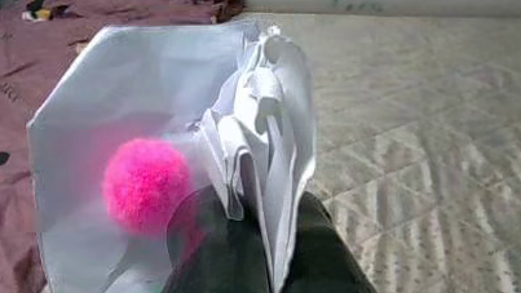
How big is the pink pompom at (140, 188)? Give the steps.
Actual span ≈ 2.0 cm
Edge pixels: (118, 221), (171, 145)
Span in the image = √((171 - 118)² + (221 - 145)²) = 93 px
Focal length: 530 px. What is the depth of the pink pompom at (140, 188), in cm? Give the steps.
Distance = focal length × actual span / span in the image = 530 × 2.0 / 93 = 11.4 cm
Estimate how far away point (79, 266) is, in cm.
11.2
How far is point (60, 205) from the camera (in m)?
0.11
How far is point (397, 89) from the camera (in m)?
0.97
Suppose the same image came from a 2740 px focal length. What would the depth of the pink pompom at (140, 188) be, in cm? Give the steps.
Distance = focal length × actual span / span in the image = 2740 × 2.0 / 93 = 58.9 cm
